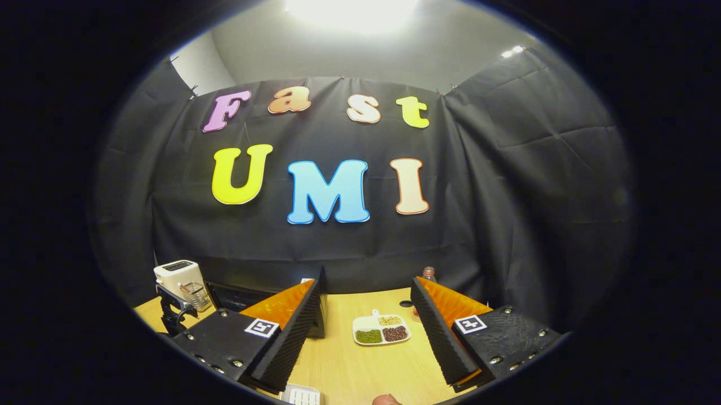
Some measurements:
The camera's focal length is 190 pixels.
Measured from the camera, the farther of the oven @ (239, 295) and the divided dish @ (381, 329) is the divided dish.
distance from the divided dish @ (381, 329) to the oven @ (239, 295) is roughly 36.5 cm
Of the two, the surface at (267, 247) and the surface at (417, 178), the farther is the surface at (417, 178).
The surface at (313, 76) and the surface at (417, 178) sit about 96.8 cm from each other.
